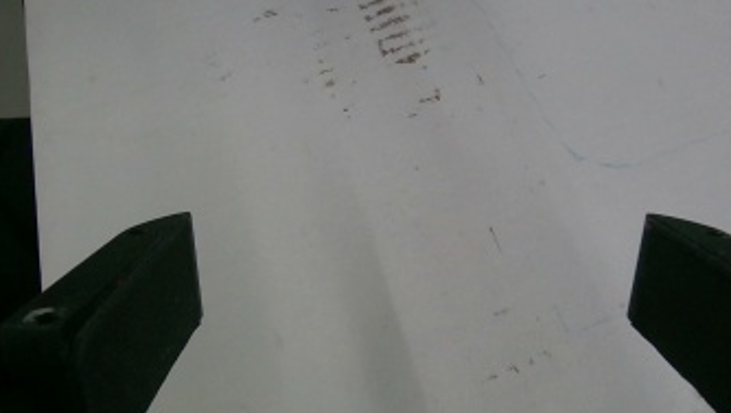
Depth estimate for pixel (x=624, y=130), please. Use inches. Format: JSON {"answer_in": 11.2}
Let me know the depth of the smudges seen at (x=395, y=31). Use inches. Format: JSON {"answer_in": 12.5}
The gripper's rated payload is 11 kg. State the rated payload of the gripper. 11 kg
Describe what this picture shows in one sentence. Two dark gripper jaws are held open over a white surface with brown scuff marks and faint blue lines.
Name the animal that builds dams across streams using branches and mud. Beavers build dams across streams using branches and mud.
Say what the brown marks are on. The white surface
